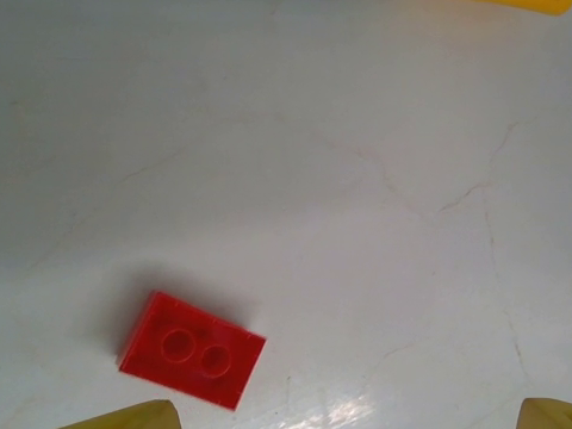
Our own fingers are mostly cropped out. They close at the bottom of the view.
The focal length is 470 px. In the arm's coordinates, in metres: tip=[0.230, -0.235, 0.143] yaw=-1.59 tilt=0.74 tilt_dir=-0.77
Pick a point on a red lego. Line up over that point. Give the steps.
Red lego: pixel (187, 350)
Going straight down, the gripper lands at: (207, 355)
Offset right in the image ≈ -0.008 m
Offset up in the image ≈ 0.003 m
Image right, in the arm's axes = (cos(yaw), sin(yaw)) = (cos(-1.59), sin(-1.59)) = (-0.019, -1.000)
Image up, in the arm's axes = (-sin(yaw), cos(yaw)) = (1.000, -0.019)
Move = offset right × image right + offset up × image up = -0.008 × (-0.019, -1.000) + 0.003 × (1.000, -0.019) = (0.003, 0.008) m
New position = tip + move = (0.230, -0.235) + (0.003, 0.008) = (0.233, -0.227) m
Distance to move = √(0.003² + 0.008²) = 0.009 m
Lined up to begin with (within 0.02 m)? 0.009 < 0.02, so yes
